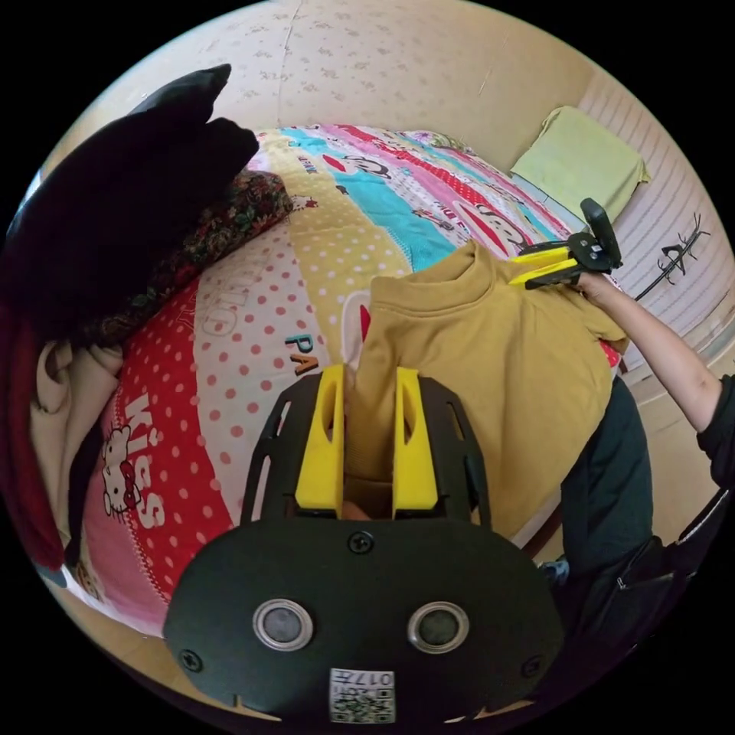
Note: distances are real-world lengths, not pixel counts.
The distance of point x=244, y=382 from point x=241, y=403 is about 0.7 inches.
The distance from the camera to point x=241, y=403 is 5.9 inches.
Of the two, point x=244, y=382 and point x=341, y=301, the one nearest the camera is point x=244, y=382.
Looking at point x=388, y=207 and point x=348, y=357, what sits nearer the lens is point x=348, y=357.
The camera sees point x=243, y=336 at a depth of 6.9 inches.
